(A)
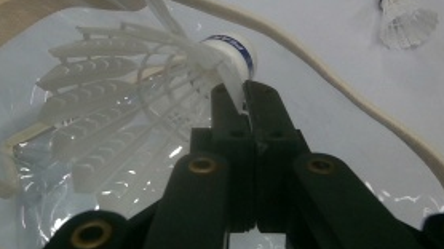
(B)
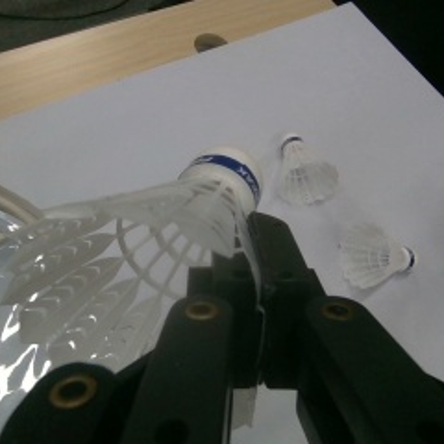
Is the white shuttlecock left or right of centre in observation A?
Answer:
right
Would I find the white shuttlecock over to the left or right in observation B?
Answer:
right
